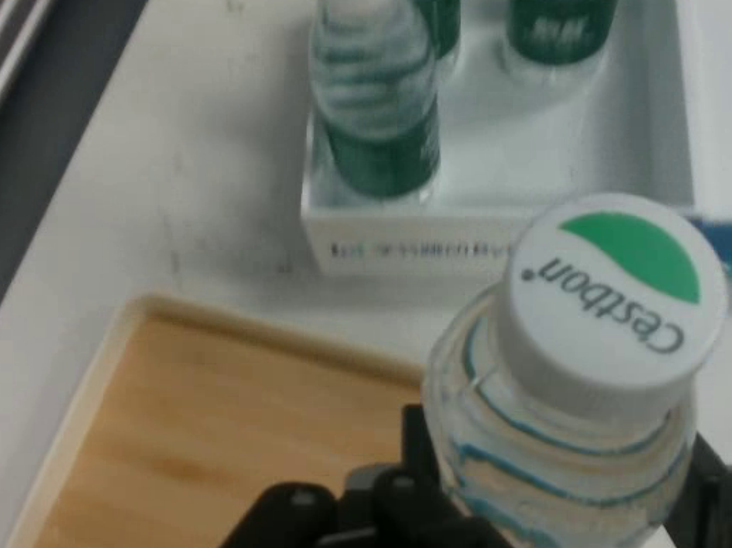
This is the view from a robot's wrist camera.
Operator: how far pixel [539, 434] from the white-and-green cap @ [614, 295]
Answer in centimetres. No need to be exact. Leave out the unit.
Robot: 3
